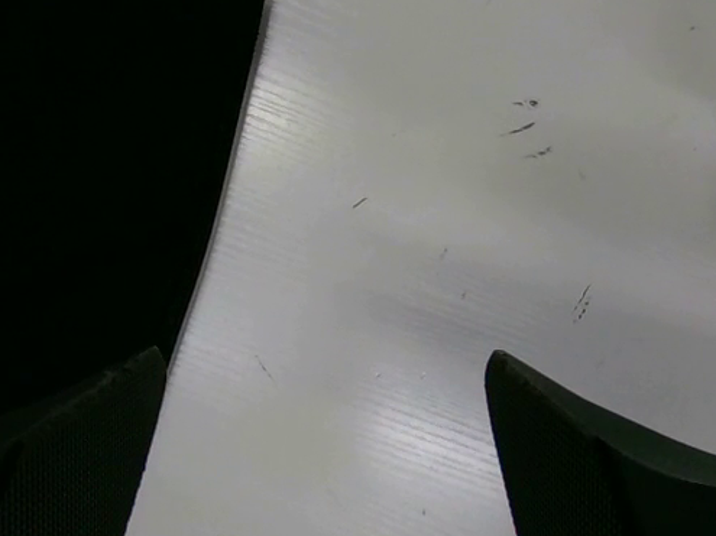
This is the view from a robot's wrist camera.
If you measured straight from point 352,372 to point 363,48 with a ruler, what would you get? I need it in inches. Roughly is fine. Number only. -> 6
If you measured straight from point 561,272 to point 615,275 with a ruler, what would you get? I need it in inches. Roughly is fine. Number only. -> 1
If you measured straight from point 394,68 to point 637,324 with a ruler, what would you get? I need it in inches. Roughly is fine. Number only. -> 7
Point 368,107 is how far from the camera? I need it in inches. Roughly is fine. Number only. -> 10
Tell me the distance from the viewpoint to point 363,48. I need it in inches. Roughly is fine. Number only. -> 10
